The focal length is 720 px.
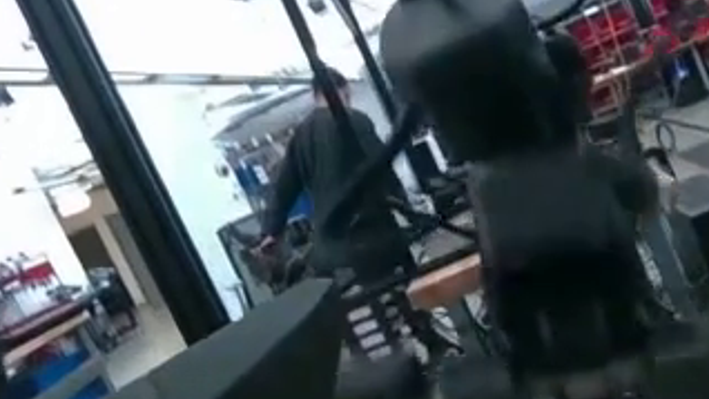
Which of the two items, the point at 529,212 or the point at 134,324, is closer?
the point at 529,212

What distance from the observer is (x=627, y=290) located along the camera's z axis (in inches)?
9.80

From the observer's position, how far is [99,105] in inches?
26.67

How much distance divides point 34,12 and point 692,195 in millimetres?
2359

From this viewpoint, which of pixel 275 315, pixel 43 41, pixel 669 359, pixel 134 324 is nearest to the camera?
pixel 275 315

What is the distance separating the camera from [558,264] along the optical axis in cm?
25.1

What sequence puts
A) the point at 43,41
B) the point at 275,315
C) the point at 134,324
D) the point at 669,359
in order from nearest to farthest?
the point at 275,315
the point at 669,359
the point at 43,41
the point at 134,324

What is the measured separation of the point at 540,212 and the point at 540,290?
0.029 metres

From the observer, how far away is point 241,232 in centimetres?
402.2

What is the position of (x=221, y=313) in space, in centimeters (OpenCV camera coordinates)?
(-11.5, 10.2, 68.4)

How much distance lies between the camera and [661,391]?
22.9 cm

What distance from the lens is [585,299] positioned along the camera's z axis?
0.251 metres

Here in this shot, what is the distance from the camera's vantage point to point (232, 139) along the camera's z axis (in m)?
4.902

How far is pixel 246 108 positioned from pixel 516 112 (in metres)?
4.664

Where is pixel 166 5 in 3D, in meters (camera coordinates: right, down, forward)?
(-1.092, -1.162, 4.525)

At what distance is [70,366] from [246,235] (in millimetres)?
1114

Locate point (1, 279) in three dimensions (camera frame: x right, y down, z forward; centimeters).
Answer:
(-204.4, 47.1, 470.1)

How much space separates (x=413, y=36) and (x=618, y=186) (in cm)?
9.5

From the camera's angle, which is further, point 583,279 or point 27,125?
point 27,125

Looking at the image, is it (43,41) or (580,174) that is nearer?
(580,174)

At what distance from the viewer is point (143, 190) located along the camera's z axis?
26.66 inches

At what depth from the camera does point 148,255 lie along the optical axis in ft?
2.230

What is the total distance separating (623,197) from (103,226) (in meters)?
5.082
